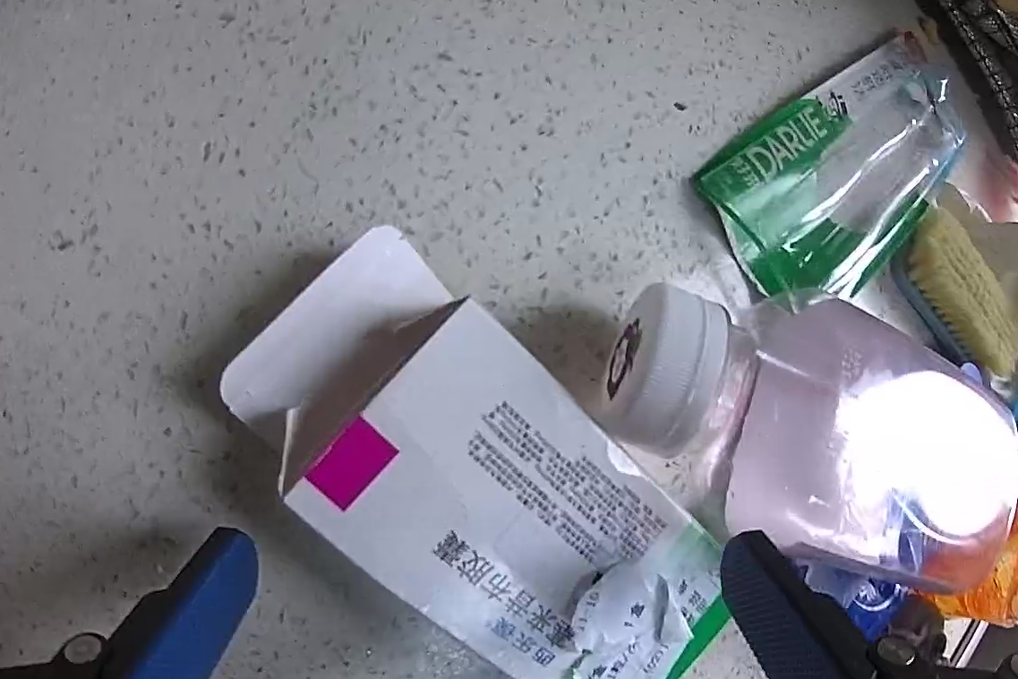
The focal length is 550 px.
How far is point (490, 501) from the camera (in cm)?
10.9
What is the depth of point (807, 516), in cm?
10.9
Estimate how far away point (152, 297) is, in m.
0.114
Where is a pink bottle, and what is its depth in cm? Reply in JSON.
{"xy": [835, 434], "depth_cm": 11.0}
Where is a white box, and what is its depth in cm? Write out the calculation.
Position in the image: (459, 469)
Opposite edges: (388, 590), (571, 398)
Span in the image = √((571 − 388)² + (590 − 398)²) = 265 px
True span ≈ 5.5 cm
Distance from the camera = focal length × true span ÷ span in the image = 550 × 5.5 ÷ 265 = 11.4 cm
